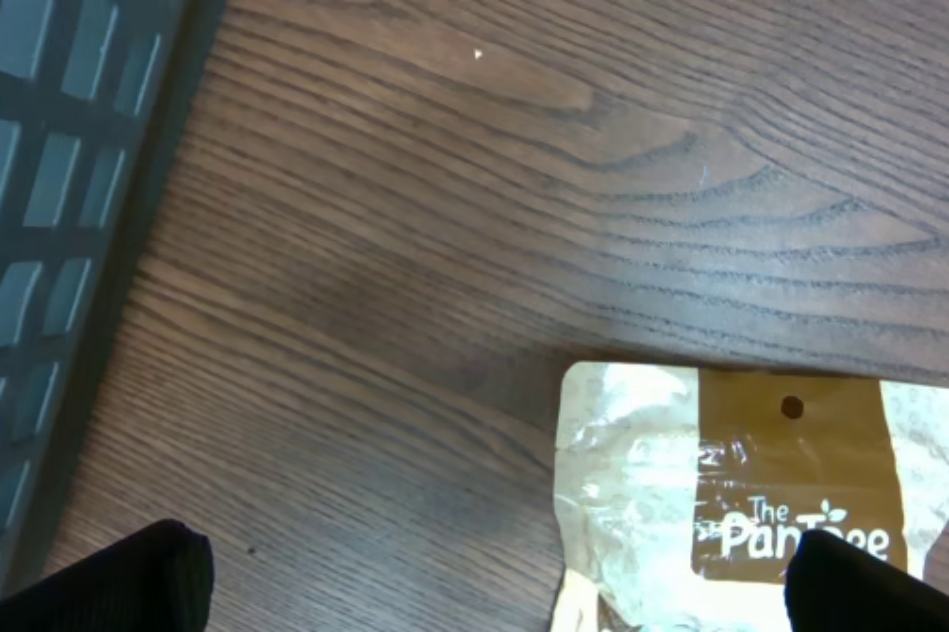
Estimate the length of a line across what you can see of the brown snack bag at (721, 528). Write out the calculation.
Physical size ≈ 12.8 cm
Opposite edges: (560, 519), (935, 540)
Size in pixels = √((935 - 560)² + (540 - 519)²) = 376 px
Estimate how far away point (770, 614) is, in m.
0.197
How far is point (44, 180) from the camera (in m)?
0.161
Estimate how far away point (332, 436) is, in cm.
24.5
